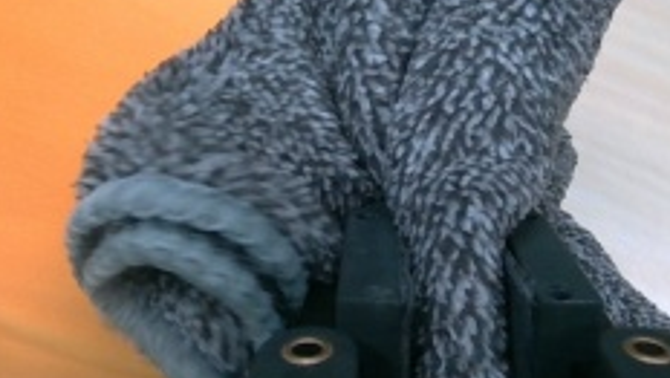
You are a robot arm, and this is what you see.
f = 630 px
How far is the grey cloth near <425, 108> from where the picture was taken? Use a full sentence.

From the look of it, the grey cloth near <425, 108> is 3.6 inches from the camera.

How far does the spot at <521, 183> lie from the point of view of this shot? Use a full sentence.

From the lens, the spot at <521, 183> is about 3.4 inches away.

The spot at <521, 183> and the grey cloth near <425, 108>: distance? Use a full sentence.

The real-world distance between the spot at <521, 183> and the grey cloth near <425, 108> is approximately 0.7 inches.

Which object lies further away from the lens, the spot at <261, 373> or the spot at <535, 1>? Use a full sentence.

Of the spot at <261, 373> and the spot at <535, 1>, the more remote from the camera is the spot at <535, 1>.

